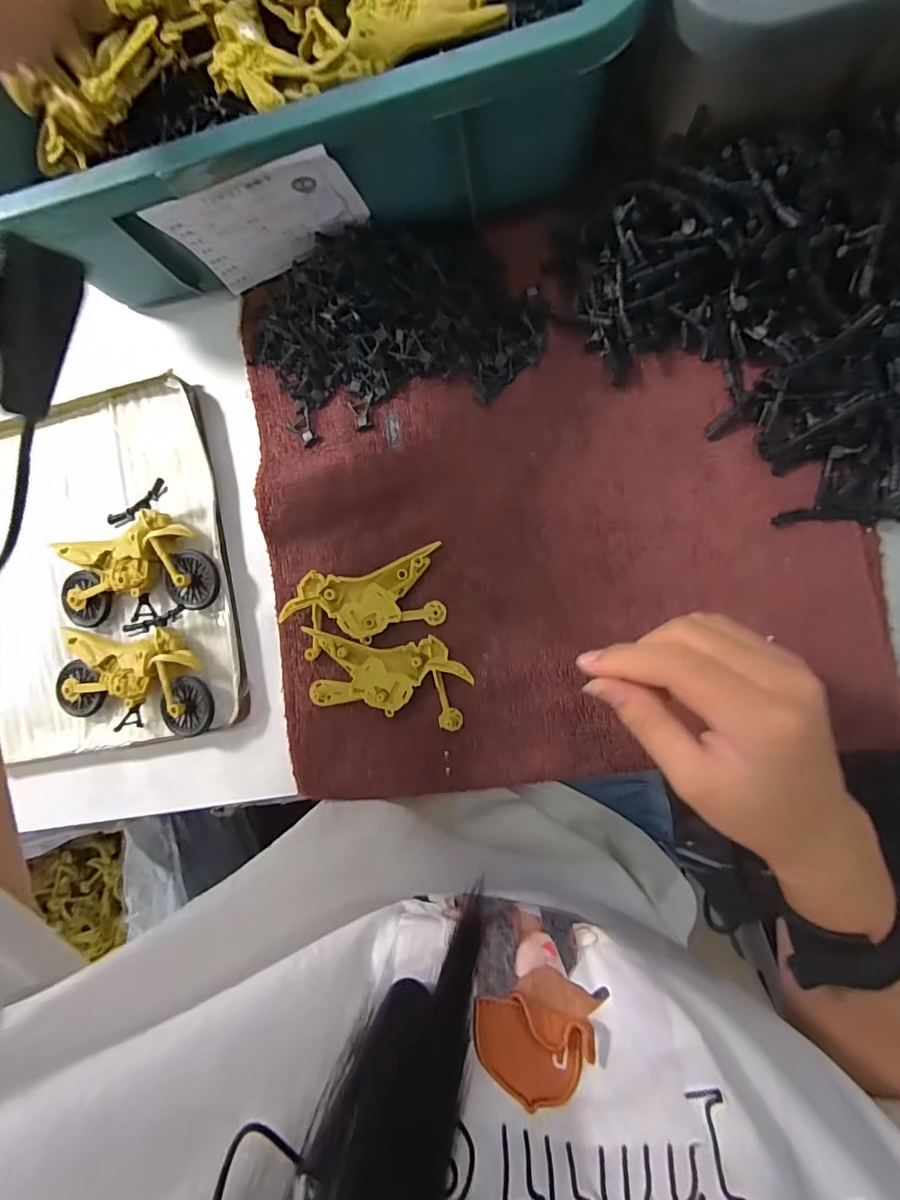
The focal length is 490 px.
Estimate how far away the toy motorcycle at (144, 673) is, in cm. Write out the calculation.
Opposite edges: (55, 693), (212, 693)
True span ≈ 10.2 cm
Apparent span = 212 - 55 = 157 px
Distance = focal length · true span / apparent span = 490 · 10.2 / 157 = 31.8 cm
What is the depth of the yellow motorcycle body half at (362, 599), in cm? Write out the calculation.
Opposite edges: (279, 621), (441, 545)
True span ≈ 11.1 cm
Apparent span = √((441 - 279)² + (621 - 545)²) = 179 px
Distance = focal length · true span / apparent span = 490 · 11.1 / 179 = 30.4 cm
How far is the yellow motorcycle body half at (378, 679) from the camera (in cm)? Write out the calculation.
Opposite edges: (307, 653), (473, 685)
True span ≈ 10.4 cm
Apparent span = √((473 - 307)² + (685 - 653)²) = 169 px
Distance = focal length · true span / apparent span = 490 · 10.4 / 169 = 30.2 cm
